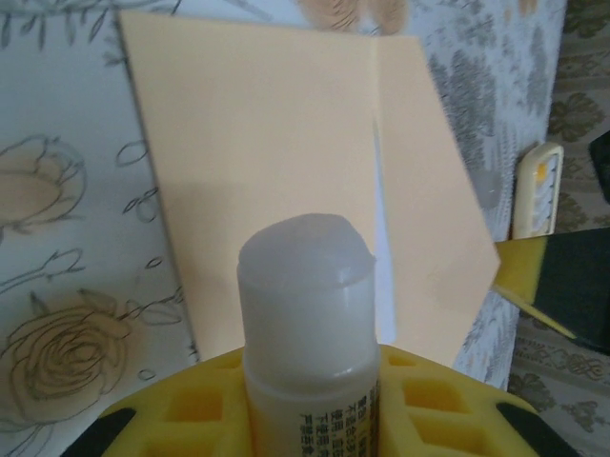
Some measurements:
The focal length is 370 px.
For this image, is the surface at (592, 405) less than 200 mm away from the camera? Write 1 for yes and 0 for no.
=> 0
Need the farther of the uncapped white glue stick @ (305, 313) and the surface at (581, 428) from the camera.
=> the surface at (581, 428)
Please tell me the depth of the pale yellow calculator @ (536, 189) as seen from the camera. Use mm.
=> 374 mm
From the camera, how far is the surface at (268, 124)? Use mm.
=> 116 mm
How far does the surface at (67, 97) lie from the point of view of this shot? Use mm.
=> 75 mm
